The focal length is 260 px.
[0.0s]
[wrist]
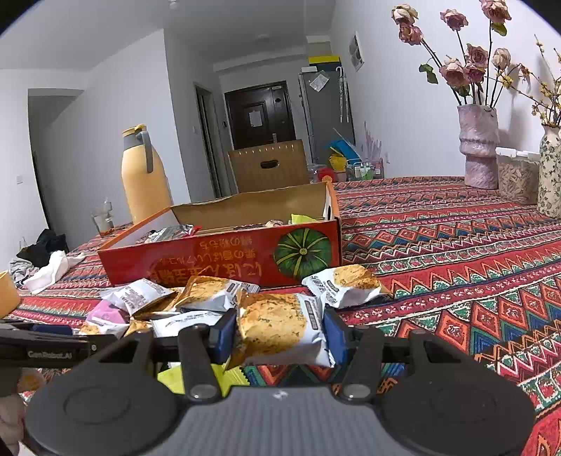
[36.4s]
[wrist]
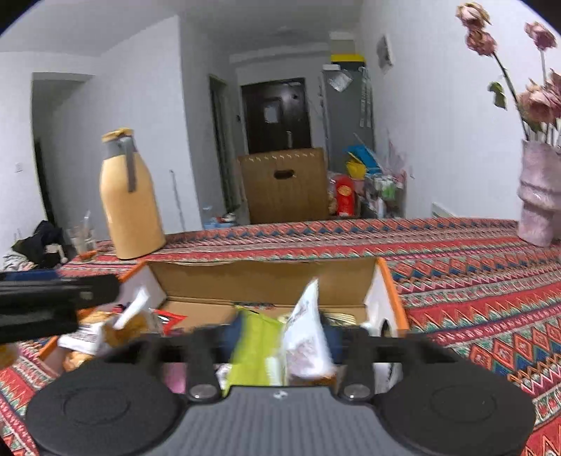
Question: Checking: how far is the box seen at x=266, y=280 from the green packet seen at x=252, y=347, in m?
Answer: ~0.123 m

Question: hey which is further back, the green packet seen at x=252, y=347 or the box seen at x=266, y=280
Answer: the box

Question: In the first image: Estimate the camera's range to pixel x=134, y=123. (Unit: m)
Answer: ~2.472 m

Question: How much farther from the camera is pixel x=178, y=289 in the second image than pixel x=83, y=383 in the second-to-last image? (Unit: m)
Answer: 0.317 m

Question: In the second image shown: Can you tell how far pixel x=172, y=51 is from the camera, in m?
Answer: ~2.006 m

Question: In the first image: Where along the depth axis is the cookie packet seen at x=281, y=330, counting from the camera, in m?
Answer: ~0.116 m

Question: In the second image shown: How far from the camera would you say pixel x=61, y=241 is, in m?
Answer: ~1.780 m

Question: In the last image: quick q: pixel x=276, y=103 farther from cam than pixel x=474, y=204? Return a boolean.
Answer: true

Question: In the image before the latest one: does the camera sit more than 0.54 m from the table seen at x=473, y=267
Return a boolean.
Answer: false

